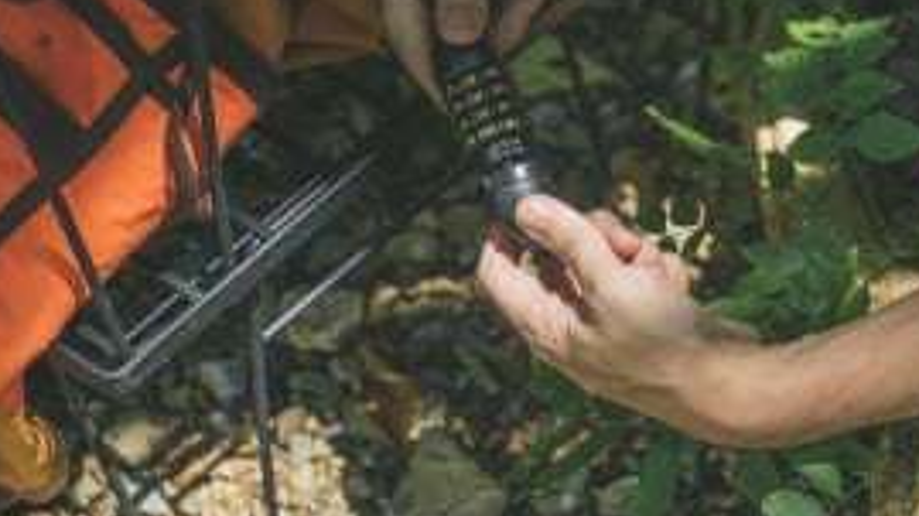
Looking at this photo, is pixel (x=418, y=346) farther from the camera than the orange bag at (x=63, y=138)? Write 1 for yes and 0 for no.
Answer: 1
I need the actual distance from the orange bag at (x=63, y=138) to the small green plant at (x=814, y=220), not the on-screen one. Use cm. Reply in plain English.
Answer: roughly 36 cm
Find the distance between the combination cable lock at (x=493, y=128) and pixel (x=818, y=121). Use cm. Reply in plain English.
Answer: I get 18 cm.
